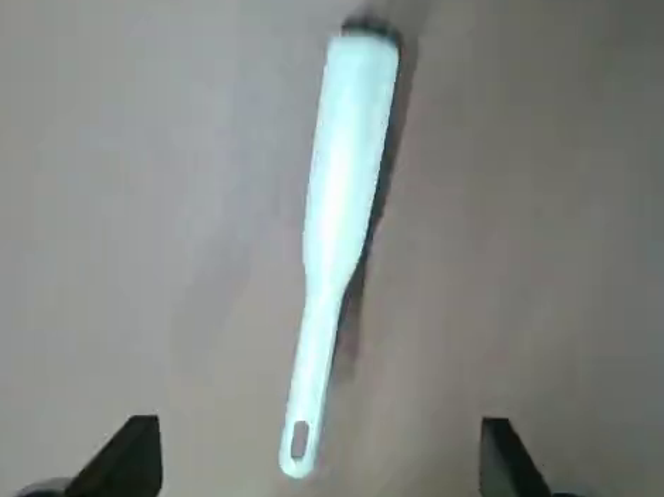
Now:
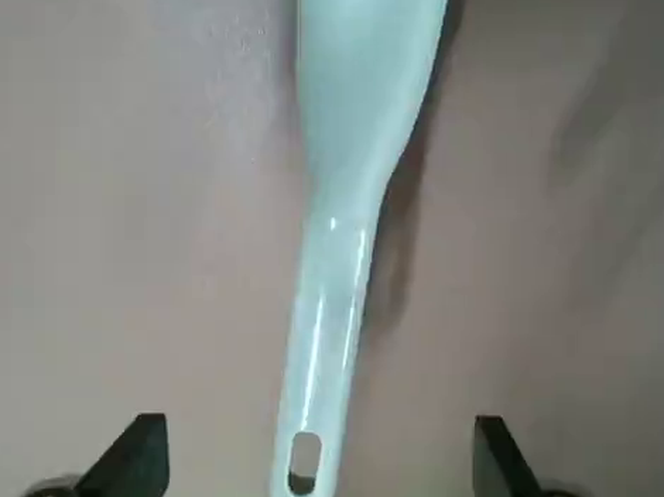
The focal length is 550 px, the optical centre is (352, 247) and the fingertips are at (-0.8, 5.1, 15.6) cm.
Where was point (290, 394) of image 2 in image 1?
[294, 391]
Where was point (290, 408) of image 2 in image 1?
[293, 402]
